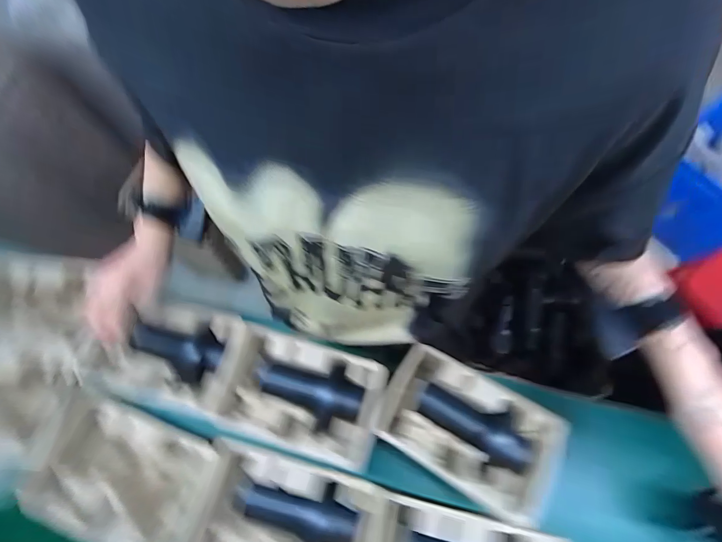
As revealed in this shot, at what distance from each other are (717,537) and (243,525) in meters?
0.621

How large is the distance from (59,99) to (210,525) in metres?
1.132

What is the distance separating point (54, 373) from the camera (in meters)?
0.509

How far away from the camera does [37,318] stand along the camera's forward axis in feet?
1.844

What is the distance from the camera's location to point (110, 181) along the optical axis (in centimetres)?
103.9

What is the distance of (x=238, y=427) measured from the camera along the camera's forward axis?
0.476 m

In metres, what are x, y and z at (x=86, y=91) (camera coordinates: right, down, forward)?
(-0.809, -0.530, 1.007)

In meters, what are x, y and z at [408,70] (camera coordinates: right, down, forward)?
(0.025, -0.102, 0.175)

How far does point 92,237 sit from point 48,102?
0.361 m

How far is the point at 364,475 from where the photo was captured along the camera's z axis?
45.0 cm

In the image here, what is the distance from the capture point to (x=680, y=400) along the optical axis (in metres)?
0.353

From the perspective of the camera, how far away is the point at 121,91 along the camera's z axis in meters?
1.081

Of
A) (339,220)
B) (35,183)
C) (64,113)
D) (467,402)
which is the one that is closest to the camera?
(339,220)

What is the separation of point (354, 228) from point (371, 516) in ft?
1.284

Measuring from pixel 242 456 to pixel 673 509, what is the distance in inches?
25.35

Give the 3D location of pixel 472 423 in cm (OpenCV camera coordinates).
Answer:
(16.2, 22.2, 49.7)

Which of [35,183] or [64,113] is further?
[64,113]

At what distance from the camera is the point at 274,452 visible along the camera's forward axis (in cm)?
46.4

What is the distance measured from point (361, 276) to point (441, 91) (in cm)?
15.0

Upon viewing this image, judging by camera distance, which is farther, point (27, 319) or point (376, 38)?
point (27, 319)

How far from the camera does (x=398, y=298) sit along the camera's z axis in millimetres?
306

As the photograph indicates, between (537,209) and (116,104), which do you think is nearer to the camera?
(537,209)

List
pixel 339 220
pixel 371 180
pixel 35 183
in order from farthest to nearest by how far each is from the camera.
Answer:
pixel 35 183 → pixel 339 220 → pixel 371 180
